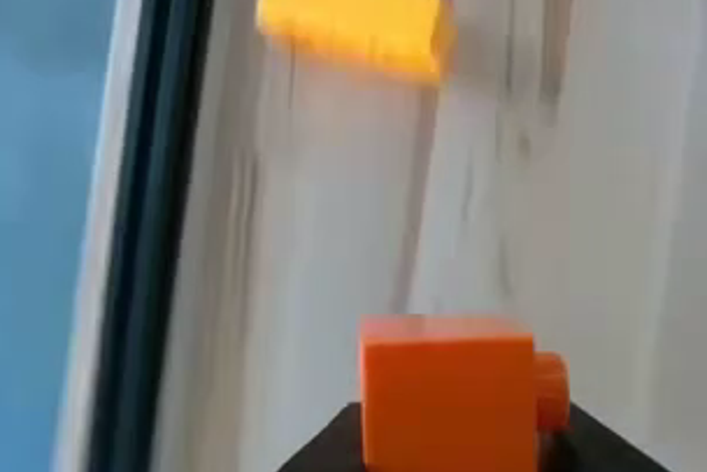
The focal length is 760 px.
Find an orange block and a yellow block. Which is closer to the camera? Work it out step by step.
Orange block: at (443, 433), depth: about 8.5 cm
Yellow block: at (354, 8), depth: about 25.4 cm
Comparison: 8.5 < 25.4
Answer: orange block
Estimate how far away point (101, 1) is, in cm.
130.7
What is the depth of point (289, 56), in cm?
29.3
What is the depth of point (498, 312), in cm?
27.2
